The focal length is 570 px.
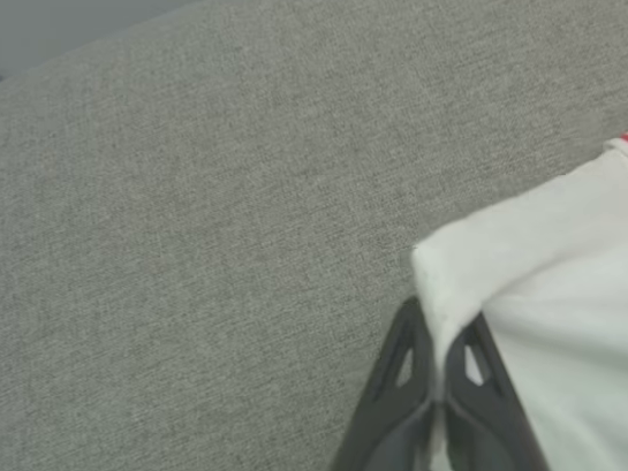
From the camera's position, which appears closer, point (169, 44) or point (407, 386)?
point (407, 386)

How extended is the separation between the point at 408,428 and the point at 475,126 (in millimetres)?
143

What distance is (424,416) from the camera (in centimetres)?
7.4

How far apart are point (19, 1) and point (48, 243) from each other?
1.147ft

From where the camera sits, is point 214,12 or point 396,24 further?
point 214,12

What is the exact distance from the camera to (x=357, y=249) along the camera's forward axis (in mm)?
186

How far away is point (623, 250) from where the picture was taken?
12.0 centimetres

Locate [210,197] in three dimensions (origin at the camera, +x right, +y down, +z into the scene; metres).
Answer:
(-0.036, -0.013, 0.211)

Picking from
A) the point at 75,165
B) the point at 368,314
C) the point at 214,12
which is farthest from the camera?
the point at 214,12

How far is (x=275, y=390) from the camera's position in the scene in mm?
177

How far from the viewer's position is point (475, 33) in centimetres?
20.9

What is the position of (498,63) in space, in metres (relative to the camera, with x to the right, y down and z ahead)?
(0.067, -0.063, 0.199)

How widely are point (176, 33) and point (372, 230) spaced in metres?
0.133

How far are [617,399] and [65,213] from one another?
20.0cm

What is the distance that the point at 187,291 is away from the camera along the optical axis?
0.651 ft

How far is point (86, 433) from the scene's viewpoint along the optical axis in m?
0.191

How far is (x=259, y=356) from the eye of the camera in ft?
0.598

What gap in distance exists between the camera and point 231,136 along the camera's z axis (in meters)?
0.220

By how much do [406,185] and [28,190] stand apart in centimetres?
14.8

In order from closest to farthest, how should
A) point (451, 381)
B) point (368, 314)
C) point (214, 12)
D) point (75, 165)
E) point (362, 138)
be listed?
1. point (451, 381)
2. point (368, 314)
3. point (362, 138)
4. point (75, 165)
5. point (214, 12)

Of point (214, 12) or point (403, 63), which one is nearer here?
point (403, 63)

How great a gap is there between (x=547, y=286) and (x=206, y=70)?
0.175 metres

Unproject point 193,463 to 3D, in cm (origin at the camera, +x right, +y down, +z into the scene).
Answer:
(-3.7, 7.0, 17.7)
